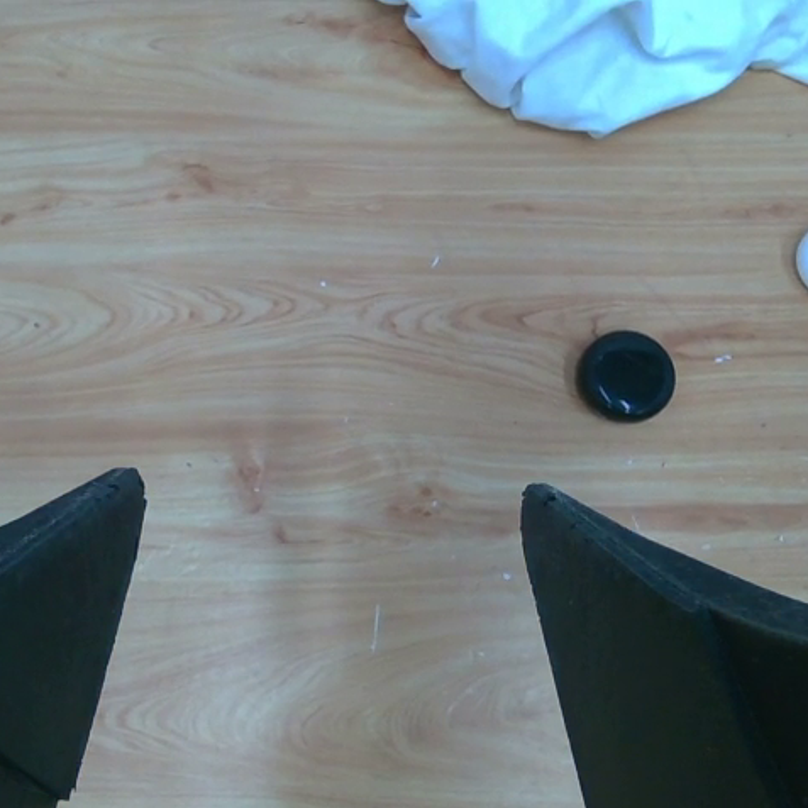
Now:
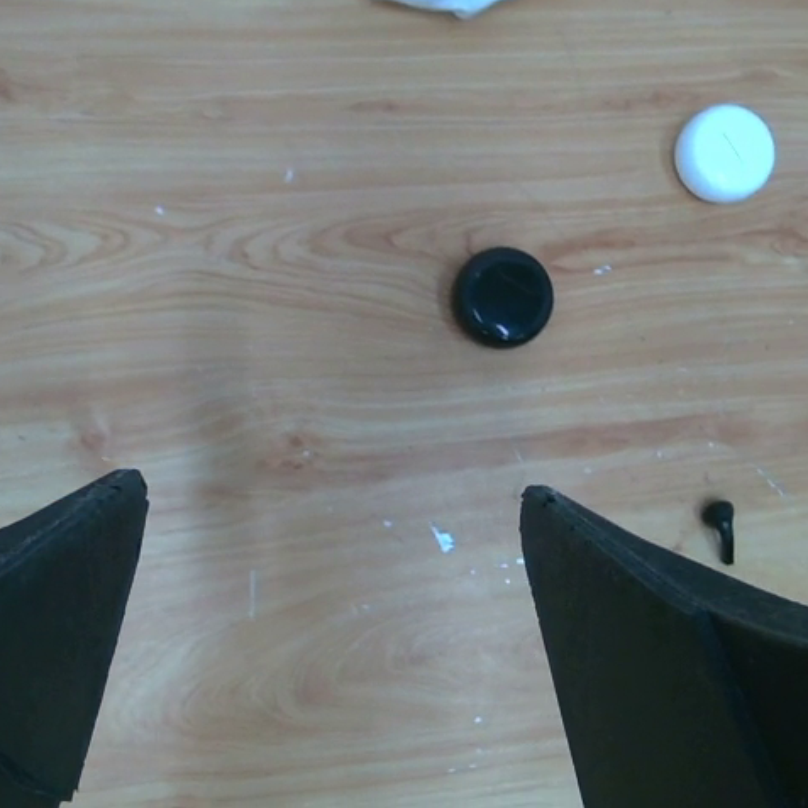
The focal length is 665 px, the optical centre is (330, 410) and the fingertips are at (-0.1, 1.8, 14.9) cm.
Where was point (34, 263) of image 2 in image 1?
[216, 320]
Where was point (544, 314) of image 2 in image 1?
[666, 393]
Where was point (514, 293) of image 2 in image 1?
[637, 372]
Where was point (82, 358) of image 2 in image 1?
[247, 401]
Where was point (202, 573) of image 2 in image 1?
[331, 602]
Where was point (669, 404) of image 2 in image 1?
[792, 490]
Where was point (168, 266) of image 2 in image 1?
[326, 330]
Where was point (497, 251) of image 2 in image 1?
[621, 334]
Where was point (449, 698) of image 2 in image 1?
[557, 758]
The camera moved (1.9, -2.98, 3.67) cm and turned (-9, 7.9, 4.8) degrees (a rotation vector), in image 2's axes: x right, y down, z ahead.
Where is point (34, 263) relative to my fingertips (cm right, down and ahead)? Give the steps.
In image 1: (216, 320)
Lens distortion: small
Without the rotation = (216, 320) rotated by (9, -7.9, -4.8) degrees = (101, 220)
Disparity in x = 101 - 34 = 67 px
Pixels from centre = 101 - 330 = -229 px
Depth = (focal length × move right - pixels from centre × move ahead) / disparity = (665 × 1.9 - (-229) × 3.67) / 67 = (1263.5 - (-840.43)) / 67 = 2103.93 / 67 = 31.4 cm
Right of the camera ≈ -14.1 cm
Down from the camera ≈ -7.0 cm
From the fingertips = (right, down, depth) - fingertips = (-14.1, -7.0, 31.4) - (-0.1, 1.8, 14.9) = (-14.0, -8.8, 16.5) cm
Would the fingertips close on that exact spot? no
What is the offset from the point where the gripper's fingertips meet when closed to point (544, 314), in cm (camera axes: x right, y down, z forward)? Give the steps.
In image 1: (666, 393)
Lens distortion: small
Without the rotation = (666, 393) rotated by (9, -7.9, -4.8) degrees = (556, 268)
Disparity in y = 268 - 314 = -46 px
Pixels from centre = 268 - 410 = -142 px
Depth = (focal length × move down - pixels from centre × move ahead) / disparity = (665 × (-2.98) - (-142) × 3.67) / (-46) = (-1981.7 - (-521.14)) / (-46) = -1460.56 / (-46) = 31.8 cm
Right of the camera = (x - centre x) × depth / focal length = (544 - 330) × 31.8 / 665 = 10.2 cm
Down from the camera = (y - centre y) × depth / focal length = (314 - 410) × 31.8 / 665 = -4.6 cm
From the fingertips = (right, down, depth) - fingertips = (10.2, -4.6, 31.8) - (-0.1, 1.8, 14.9) = (10.3, -6.4, 16.9) cm
Would the fingertips close on that exact spot? no
